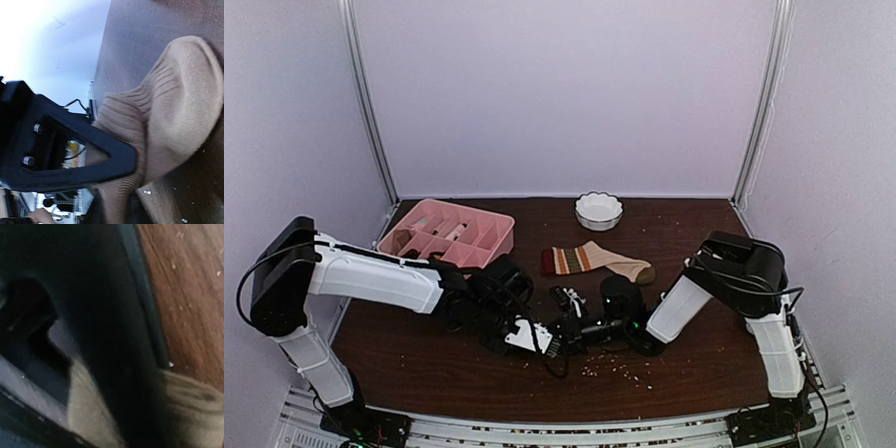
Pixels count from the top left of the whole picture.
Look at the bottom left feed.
1. The point at (x=155, y=250) is less than 40 millimeters from camera, true?
1: No
2: Yes
1
2. Distance of the tan sock at (x=200, y=413) from the lens?
1: 128 millimeters
2: 270 millimeters
3: 60 millimeters
4: 571 millimeters
3
3. Work out how far the point at (x=206, y=338) is from the camera's viewpoint.
1: 176 millimeters
2: 99 millimeters
3: 31 millimeters
4: 56 millimeters
2
